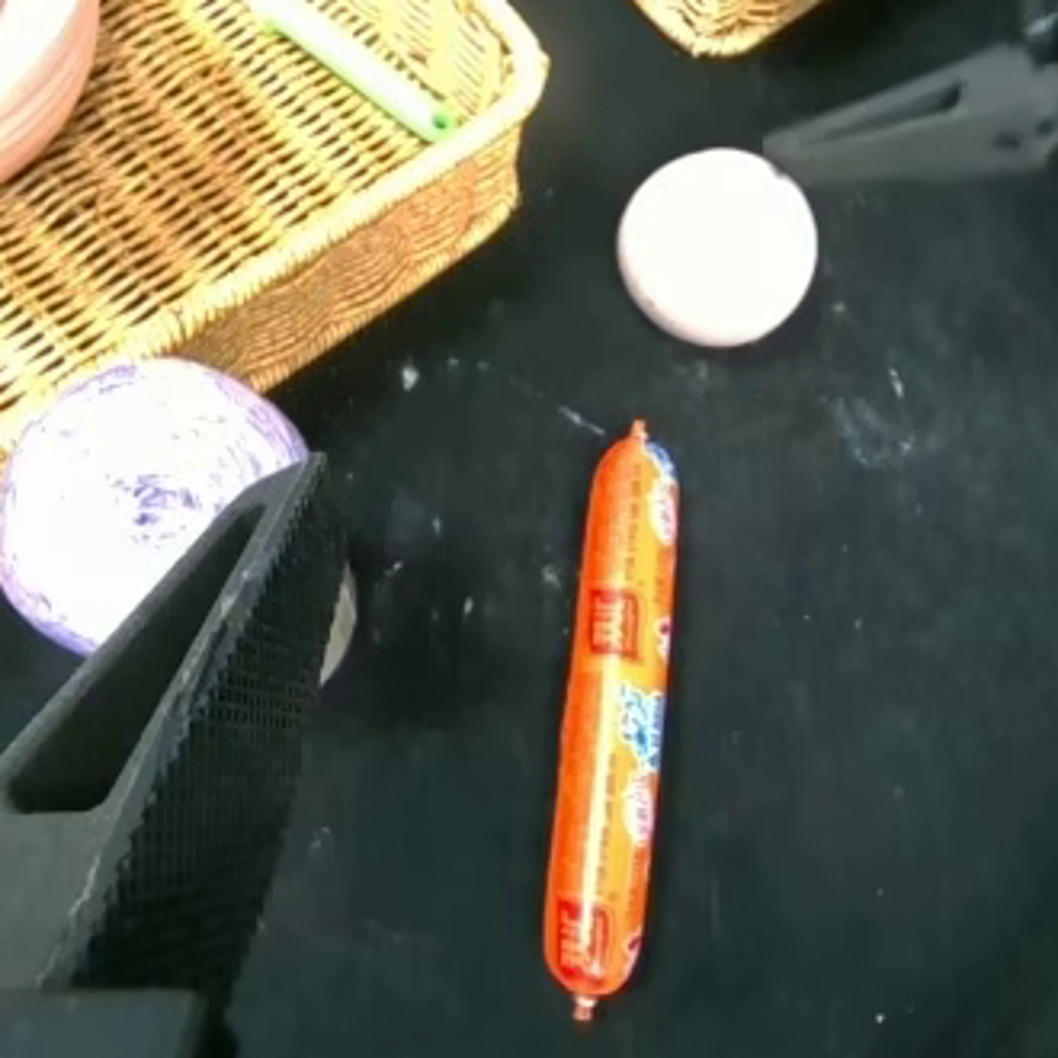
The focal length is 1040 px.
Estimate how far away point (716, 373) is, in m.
0.372
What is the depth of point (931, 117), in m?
0.264
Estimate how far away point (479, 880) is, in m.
0.305
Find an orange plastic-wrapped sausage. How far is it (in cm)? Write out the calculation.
Location: (601, 864)
Edges: (584, 1021), (643, 424)
Size in the image = √((643 − 584)² + (1021 − 424)²) = 600 px
Real size ≈ 17.8 cm
Depth = focal length × real size ÷ size in the image = 1040 × 17.8 ÷ 600 = 30.9 cm
